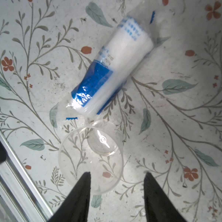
From the wrist camera view, how far is the blue-and-white packet located at column 109, row 69 from the fingertips, in cm? Reply in plain English.
The distance from the fingertips to the blue-and-white packet located at column 109, row 69 is 8.0 centimeters.

